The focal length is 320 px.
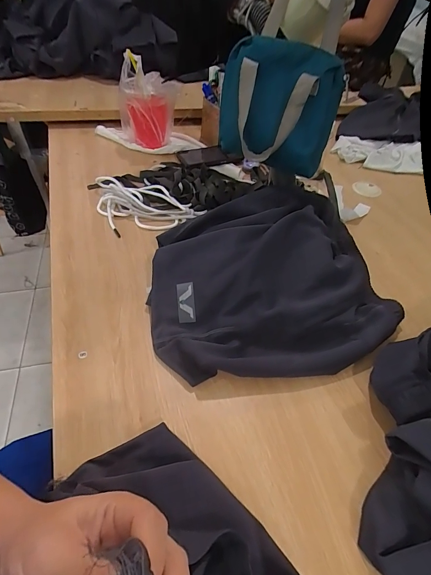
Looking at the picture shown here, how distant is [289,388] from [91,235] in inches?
17.17

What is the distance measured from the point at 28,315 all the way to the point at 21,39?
3.249 ft

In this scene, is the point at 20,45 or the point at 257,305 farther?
the point at 20,45

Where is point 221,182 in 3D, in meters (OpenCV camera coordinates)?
(0.013, -0.218, 0.670)

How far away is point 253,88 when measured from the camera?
502 millimetres

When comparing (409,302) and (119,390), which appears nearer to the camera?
(119,390)

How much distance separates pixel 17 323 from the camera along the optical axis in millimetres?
1342

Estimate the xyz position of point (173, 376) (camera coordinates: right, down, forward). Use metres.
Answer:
(-0.055, 0.117, 0.424)

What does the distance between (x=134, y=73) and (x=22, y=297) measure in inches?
43.68

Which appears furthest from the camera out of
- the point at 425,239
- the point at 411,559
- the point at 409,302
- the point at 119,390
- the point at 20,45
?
the point at 20,45

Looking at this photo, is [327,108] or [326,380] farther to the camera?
[327,108]

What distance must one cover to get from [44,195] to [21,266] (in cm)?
48.6

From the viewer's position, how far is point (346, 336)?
0.456m

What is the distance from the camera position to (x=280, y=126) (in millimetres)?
515

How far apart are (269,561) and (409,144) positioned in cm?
97.7

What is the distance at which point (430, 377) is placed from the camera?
38.4 cm

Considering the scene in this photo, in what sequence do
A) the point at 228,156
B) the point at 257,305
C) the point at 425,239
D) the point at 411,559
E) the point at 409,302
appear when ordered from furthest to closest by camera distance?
the point at 228,156, the point at 425,239, the point at 409,302, the point at 257,305, the point at 411,559

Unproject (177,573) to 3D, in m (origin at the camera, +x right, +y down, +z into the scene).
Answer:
(-0.019, 0.141, 0.158)

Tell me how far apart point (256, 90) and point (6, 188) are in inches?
38.47

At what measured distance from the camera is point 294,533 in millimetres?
319

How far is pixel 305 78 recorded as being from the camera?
459mm

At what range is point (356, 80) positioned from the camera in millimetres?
1368

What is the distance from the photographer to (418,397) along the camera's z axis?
36.3 cm
